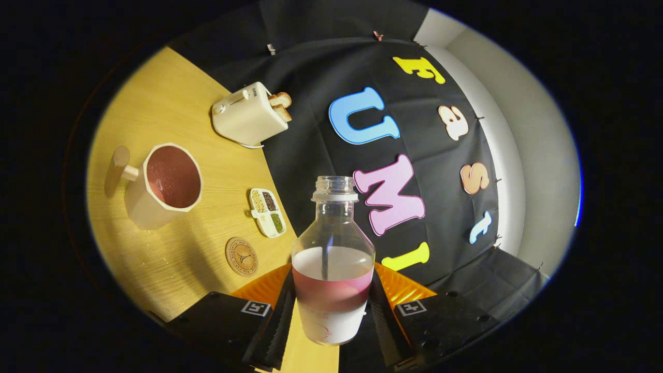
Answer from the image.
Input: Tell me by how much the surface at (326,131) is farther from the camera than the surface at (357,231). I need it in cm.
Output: ~58.0 centimeters
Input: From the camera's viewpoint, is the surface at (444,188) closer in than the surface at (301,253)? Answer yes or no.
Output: no
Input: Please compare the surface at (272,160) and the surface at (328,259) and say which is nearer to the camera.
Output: the surface at (328,259)
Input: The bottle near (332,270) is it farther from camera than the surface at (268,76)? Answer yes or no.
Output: no
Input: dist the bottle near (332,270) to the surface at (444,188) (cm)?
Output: ~86.4 centimeters
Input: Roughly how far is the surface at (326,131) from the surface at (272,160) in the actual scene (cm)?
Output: ~27.8 centimeters
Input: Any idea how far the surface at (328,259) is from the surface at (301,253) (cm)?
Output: ~2.0 centimeters
